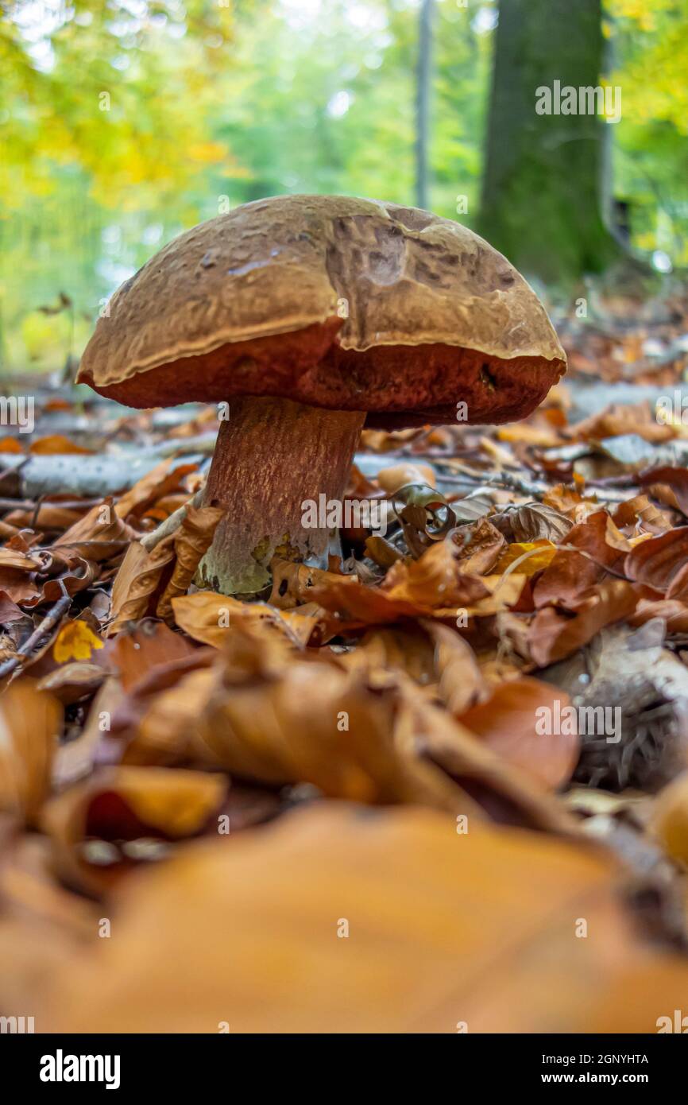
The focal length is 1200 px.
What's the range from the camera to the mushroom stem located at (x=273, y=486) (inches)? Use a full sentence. In camera coordinates, the mushroom stem located at (x=273, y=486) has a depth of 14.7 in.
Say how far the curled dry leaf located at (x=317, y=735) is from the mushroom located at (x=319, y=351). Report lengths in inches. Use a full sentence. A straight line from the curled dry leaf located at (x=317, y=735) to the mushroom located at (x=319, y=351) would be 5.0 in long.
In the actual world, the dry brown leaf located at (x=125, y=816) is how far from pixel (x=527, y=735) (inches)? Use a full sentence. The distance of the dry brown leaf located at (x=125, y=816) from pixel (x=527, y=735) is about 3.2 in.
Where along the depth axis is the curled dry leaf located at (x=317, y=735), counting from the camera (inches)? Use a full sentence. Measured from the camera, the curled dry leaf located at (x=317, y=735) is 8.7 in away.
